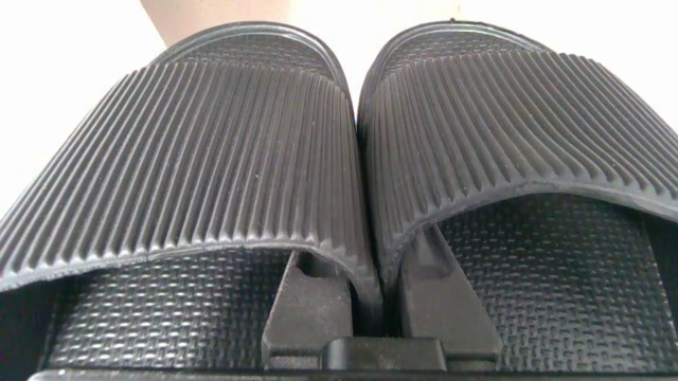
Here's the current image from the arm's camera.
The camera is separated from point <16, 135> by 28.3 cm.
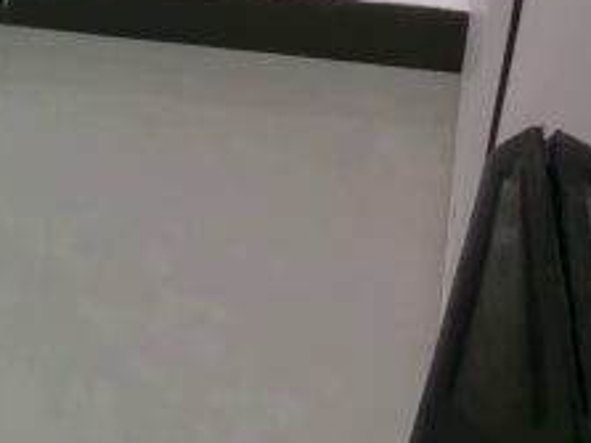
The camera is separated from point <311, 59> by 77.8 cm.
